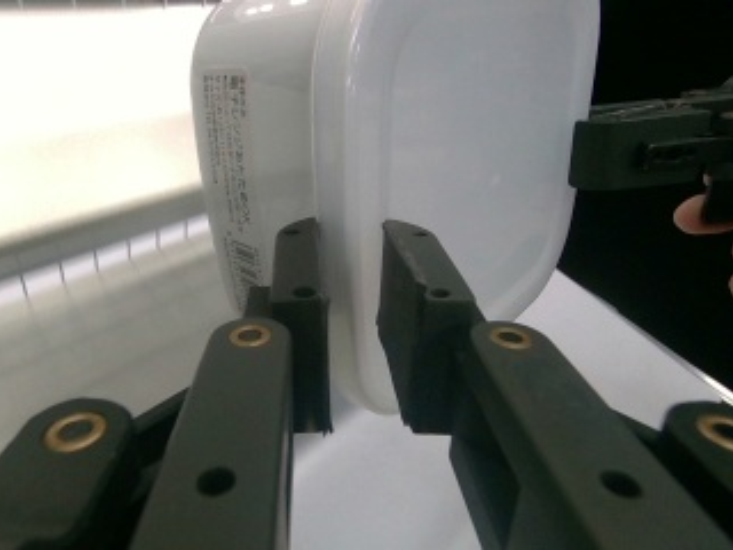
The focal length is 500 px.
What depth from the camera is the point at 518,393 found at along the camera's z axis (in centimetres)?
6.6

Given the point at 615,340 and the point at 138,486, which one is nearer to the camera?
the point at 138,486

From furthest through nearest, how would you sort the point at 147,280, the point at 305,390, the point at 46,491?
the point at 147,280, the point at 305,390, the point at 46,491

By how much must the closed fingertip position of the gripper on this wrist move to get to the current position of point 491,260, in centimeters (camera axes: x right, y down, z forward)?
(4.8, -0.8, 8.2)

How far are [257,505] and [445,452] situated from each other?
0.343m

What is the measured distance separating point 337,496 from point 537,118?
250 mm

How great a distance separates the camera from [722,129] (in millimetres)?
180

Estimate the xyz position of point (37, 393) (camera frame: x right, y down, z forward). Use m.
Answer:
(-0.197, 0.071, 0.278)

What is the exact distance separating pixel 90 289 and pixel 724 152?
1.186 ft

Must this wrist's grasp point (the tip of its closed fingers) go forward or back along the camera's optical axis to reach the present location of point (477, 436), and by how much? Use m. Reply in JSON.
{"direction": "back", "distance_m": 0.035}

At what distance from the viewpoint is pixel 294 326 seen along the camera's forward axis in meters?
0.080

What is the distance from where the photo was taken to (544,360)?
73mm

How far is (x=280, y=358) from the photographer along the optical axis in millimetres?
68

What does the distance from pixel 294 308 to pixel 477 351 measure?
2.9cm

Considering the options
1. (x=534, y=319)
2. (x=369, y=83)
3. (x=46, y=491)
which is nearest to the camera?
(x=46, y=491)

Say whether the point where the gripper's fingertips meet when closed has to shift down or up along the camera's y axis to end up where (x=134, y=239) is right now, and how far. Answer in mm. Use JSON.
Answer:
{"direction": "up", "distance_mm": 31}

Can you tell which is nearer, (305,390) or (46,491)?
(46,491)

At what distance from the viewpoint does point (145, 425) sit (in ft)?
0.208

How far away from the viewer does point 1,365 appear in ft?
0.923

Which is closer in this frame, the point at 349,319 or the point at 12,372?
the point at 349,319

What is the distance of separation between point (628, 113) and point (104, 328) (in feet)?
1.046

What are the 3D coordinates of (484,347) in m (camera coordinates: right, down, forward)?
(0.017, 0.011, 0.075)

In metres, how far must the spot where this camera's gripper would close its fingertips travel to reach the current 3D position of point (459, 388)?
0.037

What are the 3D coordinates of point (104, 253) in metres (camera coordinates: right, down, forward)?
(-0.205, -0.017, 0.370)

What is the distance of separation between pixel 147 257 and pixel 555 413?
37.5 centimetres

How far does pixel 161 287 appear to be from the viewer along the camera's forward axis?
0.364 meters

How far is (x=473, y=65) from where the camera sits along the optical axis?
0.513 feet
